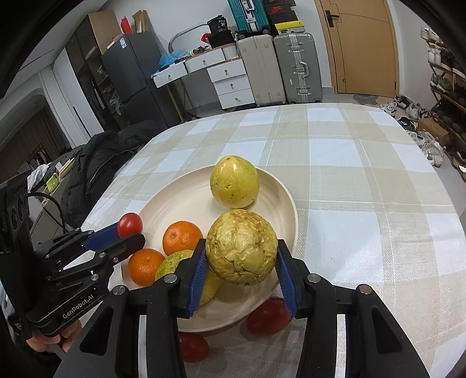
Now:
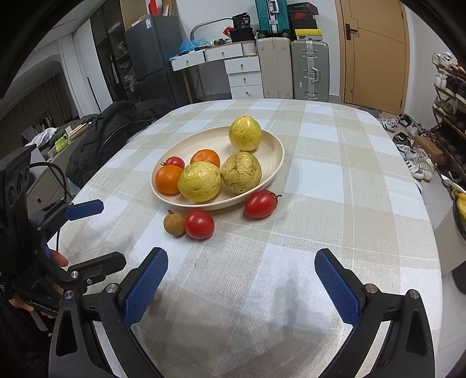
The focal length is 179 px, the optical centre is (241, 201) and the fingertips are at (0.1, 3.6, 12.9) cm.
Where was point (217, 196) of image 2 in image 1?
[212, 300]
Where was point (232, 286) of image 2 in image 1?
out of view
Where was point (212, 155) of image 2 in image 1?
[189, 233]
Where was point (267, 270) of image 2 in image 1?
out of view
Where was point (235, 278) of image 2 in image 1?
out of view
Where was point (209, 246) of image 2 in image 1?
[206, 369]
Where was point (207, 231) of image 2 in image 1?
[200, 355]
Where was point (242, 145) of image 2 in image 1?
[233, 203]
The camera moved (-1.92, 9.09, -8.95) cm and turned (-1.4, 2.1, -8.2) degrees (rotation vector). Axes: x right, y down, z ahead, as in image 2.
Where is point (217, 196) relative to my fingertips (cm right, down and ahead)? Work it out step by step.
In image 1: (212, 300)
Lens distortion: too large to triangulate
Depth ≈ 25.0 cm
Right of the camera = (x - centre x) × depth / focal length = (217 - 241) × 25.0 / 179 = -3.4 cm
Down from the camera = (y - centre y) × depth / focal length = (196 - 201) × 25.0 / 179 = -0.7 cm
From the fingertips = (right, down, depth) - fingertips = (-3.4, -0.7, 25.0) - (0.1, 3.6, 12.9) = (-3.5, -4.3, 12.1) cm
Between the fingers? no
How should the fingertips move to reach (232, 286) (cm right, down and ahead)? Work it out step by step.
In image 1: out of view, so can't triangulate
Depth ≈ 16.5 cm
Right of the camera ≈ -0.9 cm
Down from the camera ≈ 8.6 cm
From the fingertips = (right, down, depth) - fingertips = (-0.9, 8.6, 16.5) - (0.1, 3.6, 12.9) = (-1.0, 5.0, 3.6) cm
Between the fingers? no
